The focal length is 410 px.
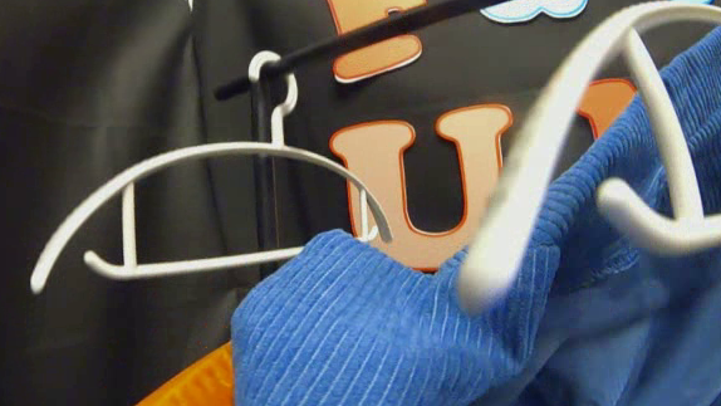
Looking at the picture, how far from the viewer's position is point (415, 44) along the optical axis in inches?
25.65

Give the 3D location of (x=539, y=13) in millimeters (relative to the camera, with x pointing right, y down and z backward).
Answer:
(348, -359, -603)

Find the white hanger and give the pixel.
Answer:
(675, 136)

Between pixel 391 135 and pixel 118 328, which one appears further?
pixel 391 135

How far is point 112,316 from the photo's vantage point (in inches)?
19.23

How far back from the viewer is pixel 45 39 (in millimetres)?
388

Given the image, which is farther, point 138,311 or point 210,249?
point 210,249

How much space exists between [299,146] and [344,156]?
87 mm

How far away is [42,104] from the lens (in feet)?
1.284

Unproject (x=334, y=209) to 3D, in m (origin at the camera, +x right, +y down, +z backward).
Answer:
(-0.048, 0.014, -0.770)

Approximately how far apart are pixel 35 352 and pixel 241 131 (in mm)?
576

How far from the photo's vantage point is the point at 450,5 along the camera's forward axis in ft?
0.730

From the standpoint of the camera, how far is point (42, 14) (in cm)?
37.5

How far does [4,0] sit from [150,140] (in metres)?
0.366

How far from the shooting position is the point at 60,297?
15.91 inches

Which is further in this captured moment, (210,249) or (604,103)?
(210,249)

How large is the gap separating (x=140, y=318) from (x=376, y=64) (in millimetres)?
625

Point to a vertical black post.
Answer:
[264, 176]

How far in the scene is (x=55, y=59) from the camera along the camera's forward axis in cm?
41.0

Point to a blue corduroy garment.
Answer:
[368,351]
